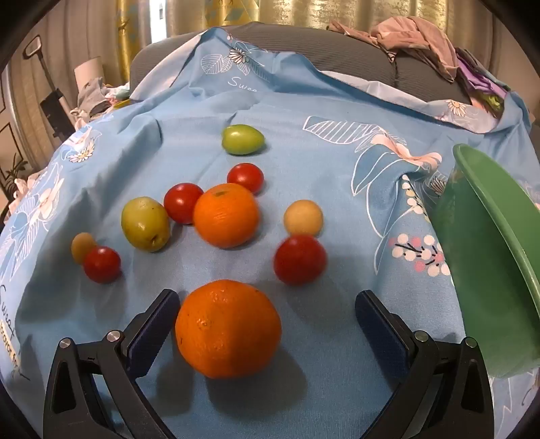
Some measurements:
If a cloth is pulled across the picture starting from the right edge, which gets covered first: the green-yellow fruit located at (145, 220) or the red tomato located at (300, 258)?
the red tomato
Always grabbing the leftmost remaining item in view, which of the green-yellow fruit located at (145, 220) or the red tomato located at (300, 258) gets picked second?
the red tomato
